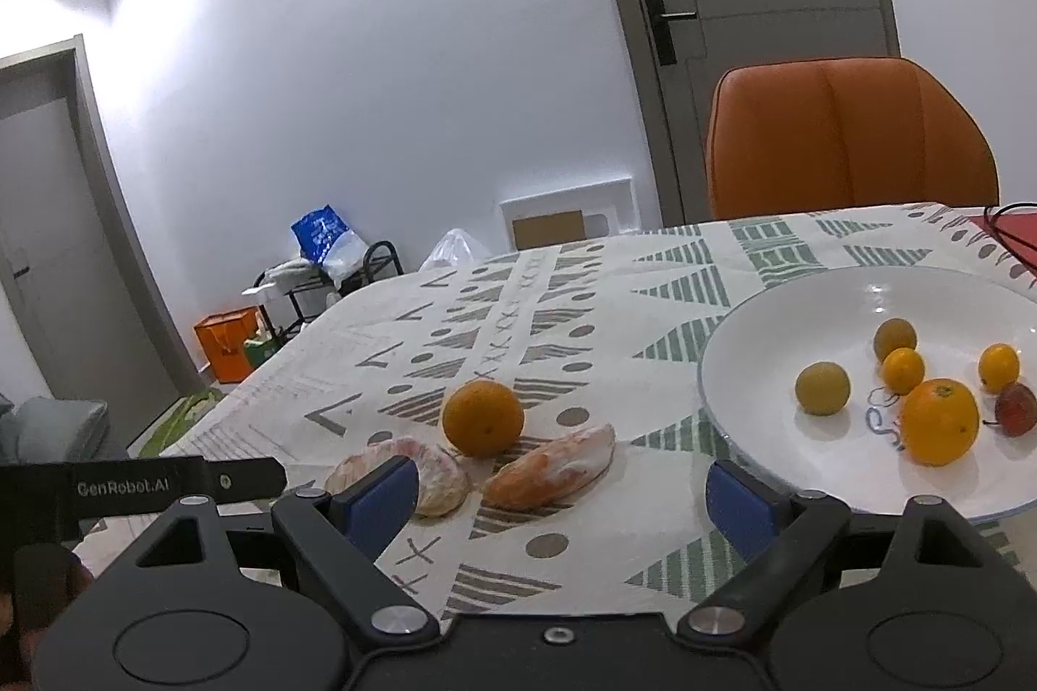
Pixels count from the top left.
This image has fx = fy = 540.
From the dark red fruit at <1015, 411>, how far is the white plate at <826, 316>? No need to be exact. 5 inches
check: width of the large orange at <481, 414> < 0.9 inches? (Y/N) N
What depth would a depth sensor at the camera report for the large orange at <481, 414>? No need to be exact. 11 inches
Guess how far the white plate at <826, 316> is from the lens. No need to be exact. 12 inches
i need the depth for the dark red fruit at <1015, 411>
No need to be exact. 7 inches
